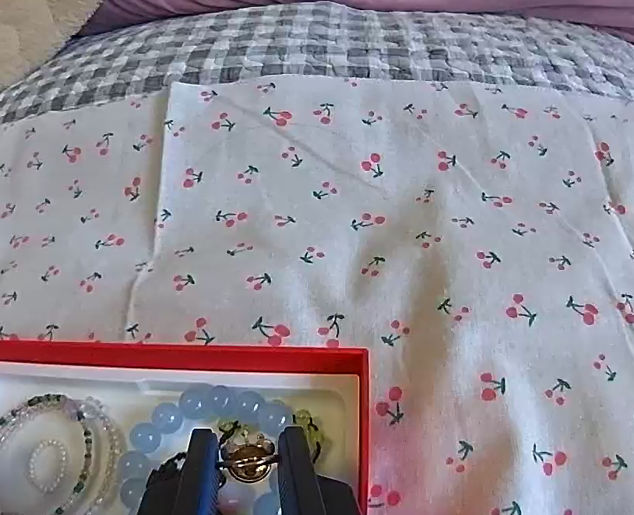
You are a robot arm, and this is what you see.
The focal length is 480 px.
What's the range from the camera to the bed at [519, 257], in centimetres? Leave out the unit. 22.9
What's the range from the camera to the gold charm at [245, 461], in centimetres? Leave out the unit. 11.7
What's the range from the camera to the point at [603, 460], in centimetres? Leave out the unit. 16.6
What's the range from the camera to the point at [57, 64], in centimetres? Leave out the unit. 42.4
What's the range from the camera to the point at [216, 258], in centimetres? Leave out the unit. 25.4
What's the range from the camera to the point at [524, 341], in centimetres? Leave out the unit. 20.3
